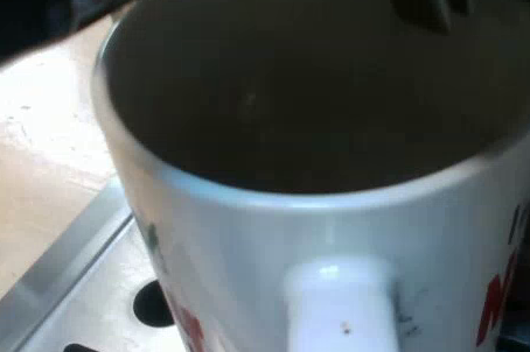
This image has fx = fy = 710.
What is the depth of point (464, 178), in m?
0.11
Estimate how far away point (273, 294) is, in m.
0.12
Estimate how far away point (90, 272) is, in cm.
22.0
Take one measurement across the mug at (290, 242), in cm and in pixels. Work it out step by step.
Real size ≈ 7.4 cm
Edge pixels: (145, 240), (518, 246)
Size in pixels = sqrt((518 - 145)^2 + (246 - 240)^2) = 373 px
